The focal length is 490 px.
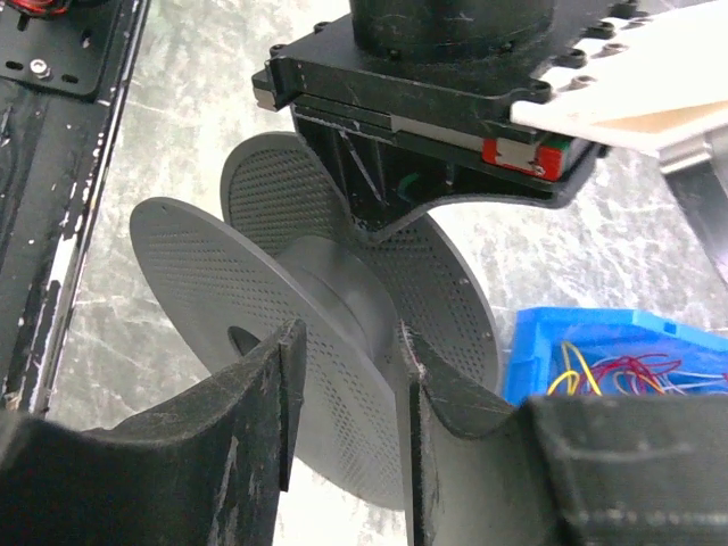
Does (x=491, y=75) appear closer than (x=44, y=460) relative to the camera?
No

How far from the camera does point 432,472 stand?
67 mm

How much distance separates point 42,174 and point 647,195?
53.9cm

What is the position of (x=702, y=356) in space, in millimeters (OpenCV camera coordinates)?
(255, 63, 367)

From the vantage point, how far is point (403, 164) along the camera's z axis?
0.174 m

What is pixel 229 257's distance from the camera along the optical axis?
200 millimetres

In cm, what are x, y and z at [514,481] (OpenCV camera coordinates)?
(1.2, 1.7, 4.1)

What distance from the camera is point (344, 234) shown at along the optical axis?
240mm

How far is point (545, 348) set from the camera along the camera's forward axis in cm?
36.9

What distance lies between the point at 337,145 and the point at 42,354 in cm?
26.7

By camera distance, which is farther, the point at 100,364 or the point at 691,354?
the point at 691,354

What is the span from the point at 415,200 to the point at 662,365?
35.2 centimetres

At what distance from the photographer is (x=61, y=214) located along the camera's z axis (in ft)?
1.127

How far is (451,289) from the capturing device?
0.733 ft

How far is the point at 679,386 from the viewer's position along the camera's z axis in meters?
0.433

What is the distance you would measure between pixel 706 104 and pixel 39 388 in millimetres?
375

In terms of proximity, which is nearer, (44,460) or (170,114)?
(44,460)

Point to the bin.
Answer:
(548, 341)

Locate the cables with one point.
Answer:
(618,370)
